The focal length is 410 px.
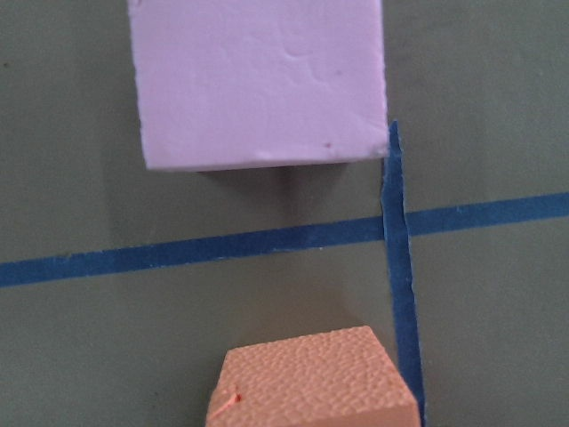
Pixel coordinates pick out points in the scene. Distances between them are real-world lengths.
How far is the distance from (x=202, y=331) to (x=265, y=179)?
0.221 feet

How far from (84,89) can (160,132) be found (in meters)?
0.08

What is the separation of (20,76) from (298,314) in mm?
144

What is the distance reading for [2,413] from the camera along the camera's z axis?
0.562 ft

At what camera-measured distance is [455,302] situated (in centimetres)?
17.0

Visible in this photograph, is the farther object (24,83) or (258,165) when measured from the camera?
(24,83)

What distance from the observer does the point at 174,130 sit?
103 millimetres

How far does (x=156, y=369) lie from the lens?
17.0cm

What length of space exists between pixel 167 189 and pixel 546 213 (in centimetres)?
15.3

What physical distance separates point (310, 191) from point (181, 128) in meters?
0.07

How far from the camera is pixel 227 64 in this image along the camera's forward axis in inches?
4.00

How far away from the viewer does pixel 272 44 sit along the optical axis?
0.10 metres

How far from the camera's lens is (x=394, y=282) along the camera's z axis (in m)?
0.17

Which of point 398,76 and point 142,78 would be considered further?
point 398,76

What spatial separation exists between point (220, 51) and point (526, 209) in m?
0.14

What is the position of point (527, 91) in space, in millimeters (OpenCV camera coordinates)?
(96, -49, 163)

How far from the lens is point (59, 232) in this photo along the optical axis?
16.5cm

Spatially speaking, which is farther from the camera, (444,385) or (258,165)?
(444,385)

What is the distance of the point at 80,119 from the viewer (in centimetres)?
16.1

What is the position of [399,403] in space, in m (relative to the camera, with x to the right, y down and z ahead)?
(0.031, 0.050, 0.110)

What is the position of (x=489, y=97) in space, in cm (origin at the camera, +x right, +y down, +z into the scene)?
(8.1, -4.6, 16.3)
